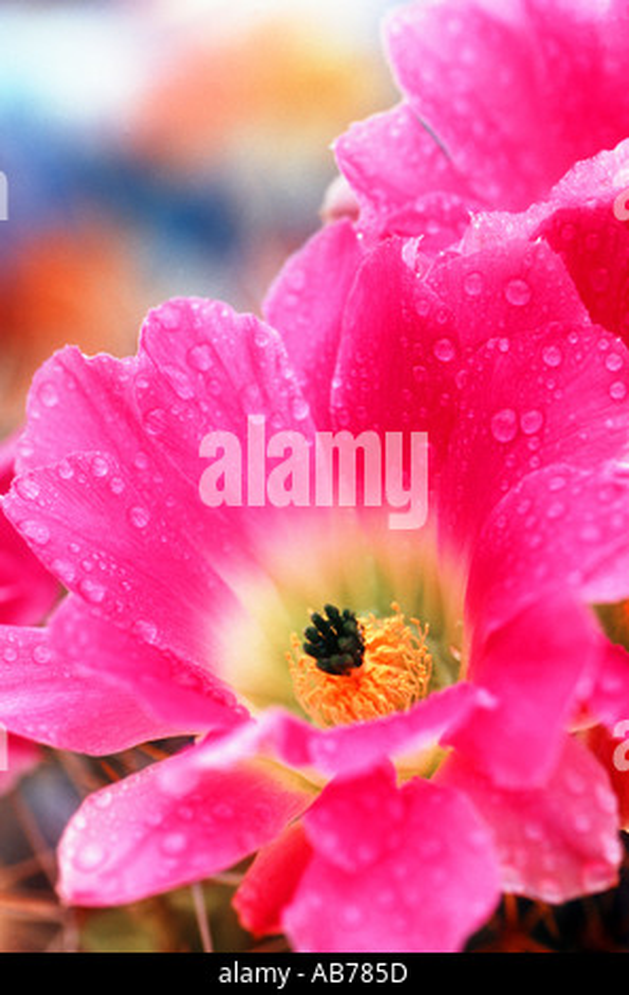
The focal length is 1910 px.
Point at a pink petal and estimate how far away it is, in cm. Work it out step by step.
Location: (172, 828)
Edges: (60, 869), (295, 786)
Size in the image = √((295 − 60)² + (869 − 786)²) = 249 px
Real size ≈ 2.8 cm
Distance from the camera = focal length × real size ÷ size in the image = 1910 × 2.8 ÷ 249 = 21.5 cm
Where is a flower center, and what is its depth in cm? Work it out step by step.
Location: (358, 665)
Edges: (293, 676), (430, 657)
Size in the image = √((430 − 293)² + (676 − 657)²) = 138 px
Real size ≈ 1.9 cm
Distance from the camera = focal length × real size ÷ size in the image = 1910 × 1.9 ÷ 138 = 26.3 cm
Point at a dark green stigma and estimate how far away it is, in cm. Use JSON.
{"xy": [335, 642], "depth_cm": 24.7}
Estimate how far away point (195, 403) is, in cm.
23.7
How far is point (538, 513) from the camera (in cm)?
21.6
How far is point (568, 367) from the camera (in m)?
0.22
